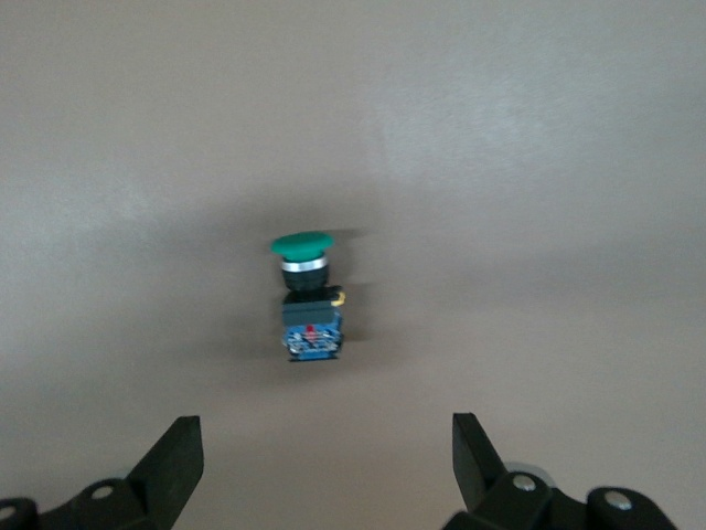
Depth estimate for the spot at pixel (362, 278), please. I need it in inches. 11.2 inches.
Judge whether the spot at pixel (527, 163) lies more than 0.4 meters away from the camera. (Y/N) N.
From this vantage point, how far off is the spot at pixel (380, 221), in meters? 0.275 meters.
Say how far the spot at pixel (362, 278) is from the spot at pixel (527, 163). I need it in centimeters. 12.6 centimeters.
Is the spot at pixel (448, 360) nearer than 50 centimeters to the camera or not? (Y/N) Y.
